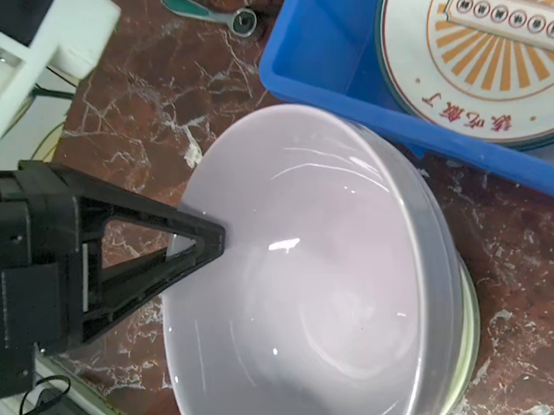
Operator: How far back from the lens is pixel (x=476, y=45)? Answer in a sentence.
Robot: In this image, the depth of pixel (x=476, y=45) is roughly 32.3cm.
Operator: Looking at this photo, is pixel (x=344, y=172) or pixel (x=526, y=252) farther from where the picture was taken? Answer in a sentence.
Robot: Of pixel (x=344, y=172) and pixel (x=526, y=252), the more remote from the camera is pixel (x=526, y=252).
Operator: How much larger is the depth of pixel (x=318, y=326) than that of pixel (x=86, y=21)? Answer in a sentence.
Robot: Along the optical axis, pixel (x=318, y=326) is offset behind pixel (x=86, y=21) by 5.0cm.
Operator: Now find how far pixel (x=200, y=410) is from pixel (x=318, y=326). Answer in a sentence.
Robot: In the real scene, pixel (x=318, y=326) and pixel (x=200, y=410) are separated by 6.7cm, point to point.
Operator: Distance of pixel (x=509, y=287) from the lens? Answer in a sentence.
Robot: Measured from the camera, pixel (x=509, y=287) is 30.7cm away.
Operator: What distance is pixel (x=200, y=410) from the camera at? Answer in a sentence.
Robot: Pixel (x=200, y=410) has a depth from the camera of 23.2cm.
